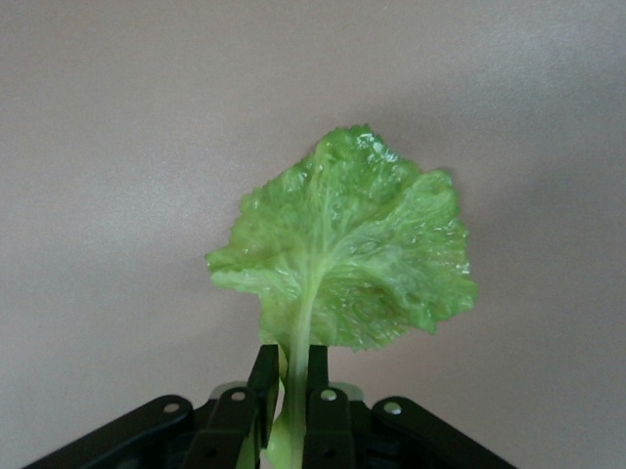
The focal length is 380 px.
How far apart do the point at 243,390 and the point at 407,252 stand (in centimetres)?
9.0

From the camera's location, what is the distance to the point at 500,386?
0.227 metres

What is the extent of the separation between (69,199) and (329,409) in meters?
0.196

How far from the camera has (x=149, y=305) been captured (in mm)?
228

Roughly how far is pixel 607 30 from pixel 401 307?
0.562 feet

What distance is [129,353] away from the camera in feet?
0.773

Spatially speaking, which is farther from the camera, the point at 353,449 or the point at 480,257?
the point at 480,257

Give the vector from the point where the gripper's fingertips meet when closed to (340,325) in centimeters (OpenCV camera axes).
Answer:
(2.1, -2.4, 0.4)

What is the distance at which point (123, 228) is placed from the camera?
8.63 inches

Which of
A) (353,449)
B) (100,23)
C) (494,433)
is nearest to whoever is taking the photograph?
(353,449)

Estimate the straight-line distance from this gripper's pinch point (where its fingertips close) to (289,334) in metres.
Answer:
0.026

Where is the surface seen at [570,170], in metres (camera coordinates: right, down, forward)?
(0.136, -0.036, 0.200)

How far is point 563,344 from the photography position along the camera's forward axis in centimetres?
22.0

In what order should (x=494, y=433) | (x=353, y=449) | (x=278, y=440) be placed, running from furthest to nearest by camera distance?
(x=494, y=433), (x=278, y=440), (x=353, y=449)

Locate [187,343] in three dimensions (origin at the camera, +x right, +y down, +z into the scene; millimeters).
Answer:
(-79, 64, 232)

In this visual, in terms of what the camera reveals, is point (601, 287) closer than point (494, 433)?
Yes

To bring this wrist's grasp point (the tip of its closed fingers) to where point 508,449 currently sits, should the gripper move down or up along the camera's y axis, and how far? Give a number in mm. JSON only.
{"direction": "down", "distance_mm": 70}

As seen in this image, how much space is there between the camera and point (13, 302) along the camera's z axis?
23.3 centimetres

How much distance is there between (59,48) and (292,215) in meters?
0.162

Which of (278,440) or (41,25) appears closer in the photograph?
(278,440)

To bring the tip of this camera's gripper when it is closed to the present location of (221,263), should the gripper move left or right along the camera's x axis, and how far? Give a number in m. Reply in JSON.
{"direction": "left", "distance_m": 0.031}

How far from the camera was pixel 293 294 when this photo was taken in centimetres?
15.7

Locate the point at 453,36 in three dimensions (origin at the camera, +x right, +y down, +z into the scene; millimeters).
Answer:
(69, -102, 190)

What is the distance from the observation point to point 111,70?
0.202 meters

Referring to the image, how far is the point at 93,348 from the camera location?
236 mm

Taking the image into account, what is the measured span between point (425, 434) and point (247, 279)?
0.295 ft

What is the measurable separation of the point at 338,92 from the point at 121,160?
12.6 centimetres
